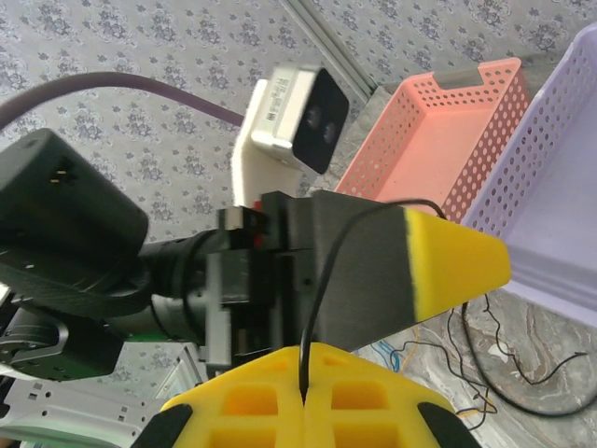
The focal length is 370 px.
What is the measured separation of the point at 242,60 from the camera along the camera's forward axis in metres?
0.763

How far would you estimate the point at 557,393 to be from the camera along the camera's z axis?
1.106 feet

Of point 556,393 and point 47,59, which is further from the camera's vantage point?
point 47,59

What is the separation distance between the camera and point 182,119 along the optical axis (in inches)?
28.74

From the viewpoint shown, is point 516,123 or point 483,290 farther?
point 516,123

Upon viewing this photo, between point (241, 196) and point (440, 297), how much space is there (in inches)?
3.63

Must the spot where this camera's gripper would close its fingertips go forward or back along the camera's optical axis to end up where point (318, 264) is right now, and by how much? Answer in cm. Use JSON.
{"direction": "forward", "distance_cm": 3.4}

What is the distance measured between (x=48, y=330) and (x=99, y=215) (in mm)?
86

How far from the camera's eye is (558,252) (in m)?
0.396

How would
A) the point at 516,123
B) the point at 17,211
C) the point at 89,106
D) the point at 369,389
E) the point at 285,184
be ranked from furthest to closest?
the point at 89,106
the point at 516,123
the point at 285,184
the point at 17,211
the point at 369,389

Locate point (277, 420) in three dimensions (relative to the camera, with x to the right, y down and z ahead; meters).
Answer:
(-0.004, 0.032, 0.059)

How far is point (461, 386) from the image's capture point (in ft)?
1.301

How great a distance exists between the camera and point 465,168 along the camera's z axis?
45.0cm

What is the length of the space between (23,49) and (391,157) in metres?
0.638

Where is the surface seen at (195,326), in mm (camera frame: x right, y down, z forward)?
(-48, 47, 167)

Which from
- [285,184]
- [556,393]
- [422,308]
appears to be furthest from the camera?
[556,393]

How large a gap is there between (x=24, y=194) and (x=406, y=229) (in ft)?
0.436

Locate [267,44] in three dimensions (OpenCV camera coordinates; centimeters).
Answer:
(-7.0, -38.7, 78.0)

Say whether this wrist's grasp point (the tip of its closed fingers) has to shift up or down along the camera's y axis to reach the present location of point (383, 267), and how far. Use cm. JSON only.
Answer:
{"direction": "up", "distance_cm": 2.2}

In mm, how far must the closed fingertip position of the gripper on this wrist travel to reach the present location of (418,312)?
38

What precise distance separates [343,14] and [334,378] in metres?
0.826

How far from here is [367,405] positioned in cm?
7.2

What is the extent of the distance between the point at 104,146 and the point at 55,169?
0.611 metres

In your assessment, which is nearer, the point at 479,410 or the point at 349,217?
the point at 349,217

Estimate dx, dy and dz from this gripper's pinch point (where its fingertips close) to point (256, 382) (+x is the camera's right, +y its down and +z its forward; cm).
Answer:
(-1.0, -0.4, -2.2)

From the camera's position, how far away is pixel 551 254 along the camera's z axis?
0.400m

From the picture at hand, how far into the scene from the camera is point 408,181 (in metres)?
0.617
